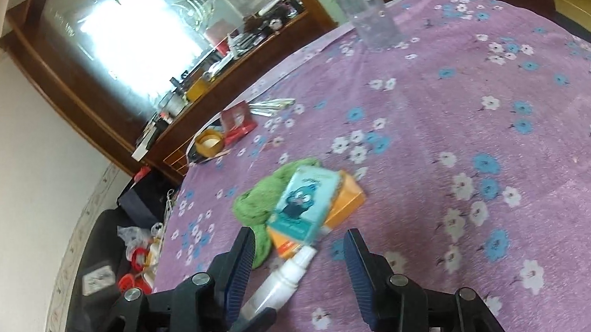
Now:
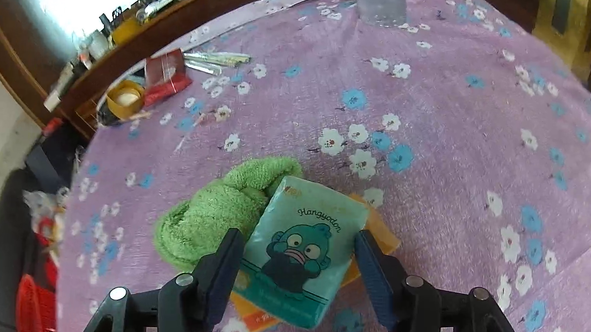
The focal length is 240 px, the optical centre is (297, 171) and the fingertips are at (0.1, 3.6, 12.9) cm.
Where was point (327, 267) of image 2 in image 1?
[313, 205]
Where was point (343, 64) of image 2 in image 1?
[352, 91]
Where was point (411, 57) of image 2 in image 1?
[399, 70]
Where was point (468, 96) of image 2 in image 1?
[438, 87]
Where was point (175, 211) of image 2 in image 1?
[244, 194]
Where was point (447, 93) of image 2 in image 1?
[421, 91]
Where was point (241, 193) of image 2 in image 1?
[281, 179]
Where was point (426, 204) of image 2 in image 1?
[394, 169]
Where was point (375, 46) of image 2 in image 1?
[374, 71]
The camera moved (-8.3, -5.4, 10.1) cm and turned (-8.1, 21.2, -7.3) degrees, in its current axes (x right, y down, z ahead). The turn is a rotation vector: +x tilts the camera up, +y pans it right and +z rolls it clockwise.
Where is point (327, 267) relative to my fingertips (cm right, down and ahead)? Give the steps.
Match in image 1: (313, 205)
Lens distortion: small
With the camera's turn undone = (313, 205) rotated by (8.1, -21.2, 7.3) degrees = (220, 167)
Shift in x = 220 - 327 = -107 px
Pixels from centre = 220 - 297 = -77 px
Depth = (focal length · move right - pixels from centre · move ahead) / shift = (240 · (-8.3) - (-77) · 10.1) / (-107) = (-1992 - (-777.7)) / (-107) = -1214.3 / (-107) = 11.3 cm
Right of the camera ≈ 1.5 cm
Down from the camera ≈ 4.9 cm
From the fingertips = (right, down, depth) - fingertips = (1.5, 4.9, 11.3) - (0.1, 3.6, 12.9) = (1.4, 1.3, -1.6) cm
Between the fingers? yes
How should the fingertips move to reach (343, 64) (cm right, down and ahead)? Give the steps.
Match in image 1: (352, 91)
Lens distortion: small
With the camera's turn undone = (352, 91) rotated by (8.1, -21.2, 7.3) degrees = (275, 56)
Shift in x = 275 - 343 = -68 px
Pixels from centre = 275 - 297 = -22 px
Depth = (focal length · move right - pixels from centre · move ahead) / shift = (240 · (-8.3) - (-22) · 10.1) / (-68) = (-1992 - (-222.2)) / (-68) = -1769.8 / (-68) = 26.0 cm
Right of the camera ≈ 5.4 cm
Down from the camera ≈ -12.7 cm
From the fingertips = (right, down, depth) - fingertips = (5.4, -12.7, 26.0) - (0.1, 3.6, 12.9) = (5.3, -16.3, 13.1) cm
Between the fingers? no
